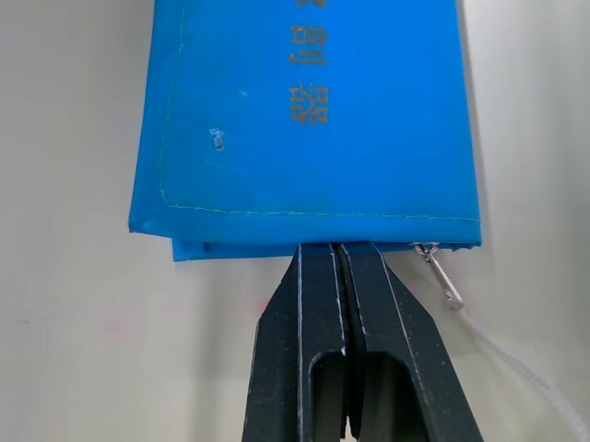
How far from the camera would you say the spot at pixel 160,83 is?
3.8 inches.
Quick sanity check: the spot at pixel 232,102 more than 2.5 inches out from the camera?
Yep.
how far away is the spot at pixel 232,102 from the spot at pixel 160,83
0.8 inches.
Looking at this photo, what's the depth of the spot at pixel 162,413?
3.8 inches.
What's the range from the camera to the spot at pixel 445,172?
3.8 inches.
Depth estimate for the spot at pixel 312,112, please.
3.8 inches.
